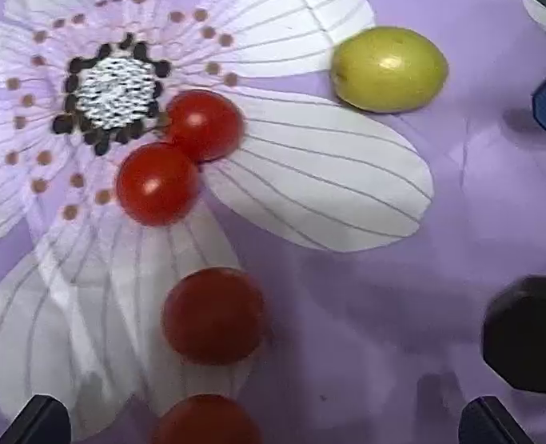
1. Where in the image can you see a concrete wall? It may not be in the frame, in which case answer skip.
skip
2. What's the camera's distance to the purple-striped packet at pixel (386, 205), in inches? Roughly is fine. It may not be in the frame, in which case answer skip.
skip
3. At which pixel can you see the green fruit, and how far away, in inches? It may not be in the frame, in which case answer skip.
(389, 69), 7in
